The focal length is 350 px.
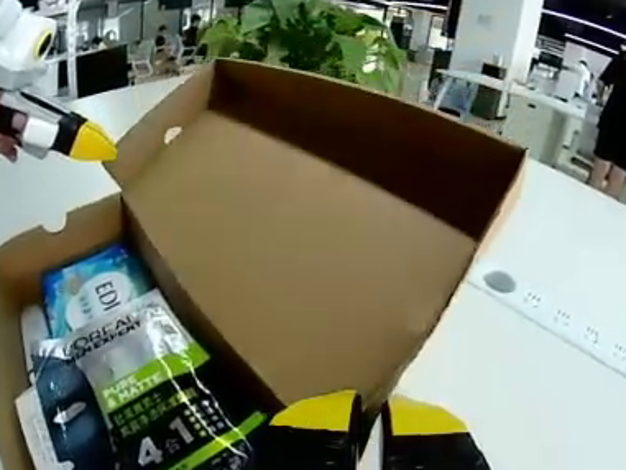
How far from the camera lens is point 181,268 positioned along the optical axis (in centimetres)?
21.8

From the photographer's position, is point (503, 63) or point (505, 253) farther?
point (503, 63)

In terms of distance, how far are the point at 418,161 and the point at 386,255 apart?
62mm

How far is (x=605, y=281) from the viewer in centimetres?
35.7

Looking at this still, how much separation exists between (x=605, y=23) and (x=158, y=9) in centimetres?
822.0

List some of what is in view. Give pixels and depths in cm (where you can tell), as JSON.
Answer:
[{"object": "lid", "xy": [306, 253], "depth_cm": 19.4}, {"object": "box", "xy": [2, 367]}, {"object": "blue packet", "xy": [92, 293], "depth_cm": 26.8}, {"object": "flush socket strip", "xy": [577, 326], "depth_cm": 29.3}, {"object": "pouch", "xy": [151, 383], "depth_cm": 17.1}]

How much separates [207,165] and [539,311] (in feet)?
1.20

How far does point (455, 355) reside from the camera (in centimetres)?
27.5

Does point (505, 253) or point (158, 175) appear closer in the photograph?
point (158, 175)

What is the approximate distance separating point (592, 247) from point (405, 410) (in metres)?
0.55

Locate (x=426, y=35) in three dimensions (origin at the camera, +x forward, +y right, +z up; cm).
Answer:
(537.8, 196.0, 370.4)

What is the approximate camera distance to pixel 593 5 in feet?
11.21

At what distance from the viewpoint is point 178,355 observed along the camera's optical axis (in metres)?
0.19

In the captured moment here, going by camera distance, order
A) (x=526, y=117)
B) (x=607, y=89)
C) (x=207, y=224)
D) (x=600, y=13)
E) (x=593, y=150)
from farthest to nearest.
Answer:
(x=600, y=13), (x=526, y=117), (x=593, y=150), (x=607, y=89), (x=207, y=224)

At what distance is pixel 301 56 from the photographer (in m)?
0.51

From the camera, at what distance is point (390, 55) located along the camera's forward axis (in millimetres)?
519

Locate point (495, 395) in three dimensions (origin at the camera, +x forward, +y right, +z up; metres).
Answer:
(0.236, 0.146, -0.135)

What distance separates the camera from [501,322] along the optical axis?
0.31 metres
